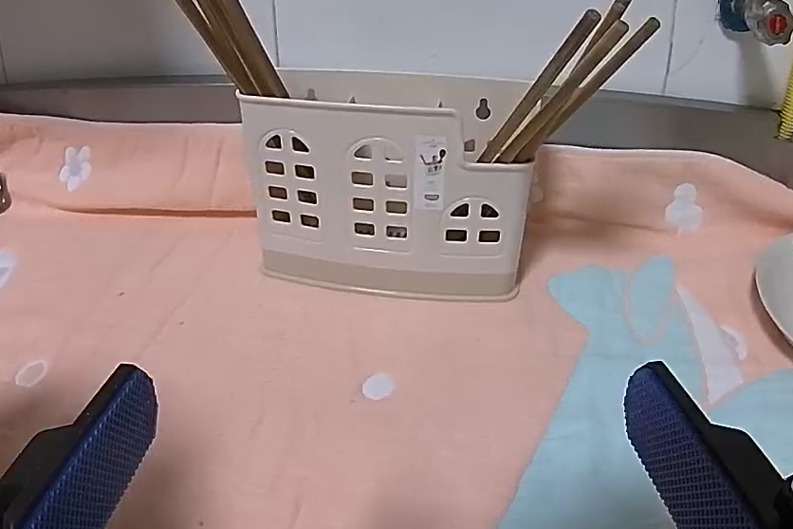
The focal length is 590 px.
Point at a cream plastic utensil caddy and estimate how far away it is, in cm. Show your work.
Position in the image: (369, 196)
Endpoints: (251, 176), (529, 193)
Apparent size = sqrt((529 - 251)^2 + (193 - 176)^2) = 279 px
True size: about 18.7 cm
Depth = focal length * true size / apparent size = 590 * 18.7 / 279 = 39.5 cm
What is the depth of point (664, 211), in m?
0.458
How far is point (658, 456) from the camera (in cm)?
8.8
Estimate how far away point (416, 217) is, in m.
0.382
